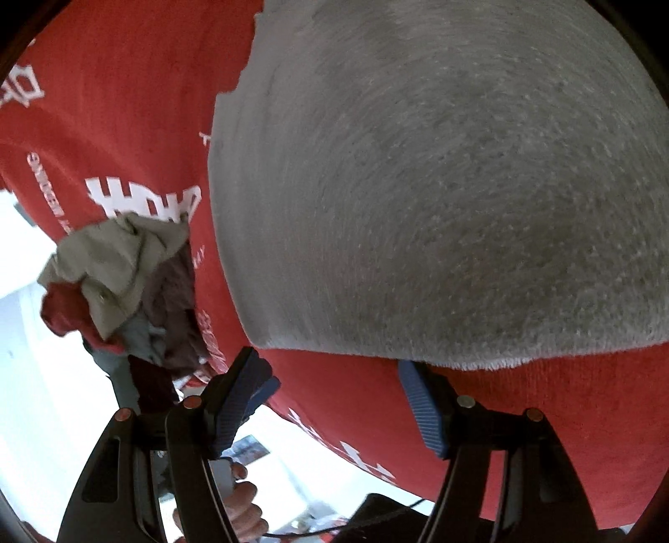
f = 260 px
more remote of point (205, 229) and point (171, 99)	point (205, 229)
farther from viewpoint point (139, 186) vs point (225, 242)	point (139, 186)
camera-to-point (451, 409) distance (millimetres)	70
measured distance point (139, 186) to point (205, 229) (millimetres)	181
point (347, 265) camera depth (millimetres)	120
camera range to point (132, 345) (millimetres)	563
